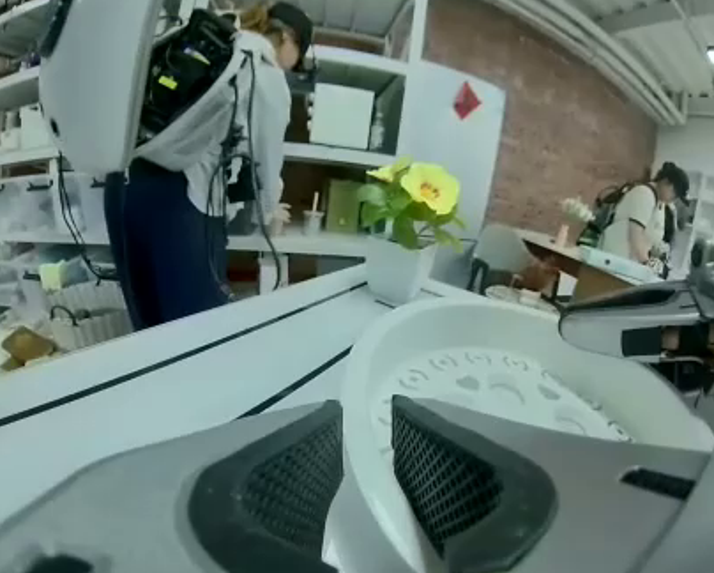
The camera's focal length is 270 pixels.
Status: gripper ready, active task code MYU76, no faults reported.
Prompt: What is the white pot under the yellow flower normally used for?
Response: Holding a plant

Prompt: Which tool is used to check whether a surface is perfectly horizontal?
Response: A spirit level

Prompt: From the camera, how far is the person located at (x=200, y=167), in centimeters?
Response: 50.5 centimetres

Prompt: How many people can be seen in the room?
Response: Two

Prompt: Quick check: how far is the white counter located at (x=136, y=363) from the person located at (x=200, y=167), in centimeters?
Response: 50.6 centimetres

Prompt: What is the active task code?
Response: MYU76

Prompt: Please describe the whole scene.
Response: The gripper's jaws are at the edge of a round white container with a pattern of holes, on a white surface beside a yellow flower. Behind it is a workroom with white shelves, plastic bins and a brick wall. People wearing dark caps are standing in the background.

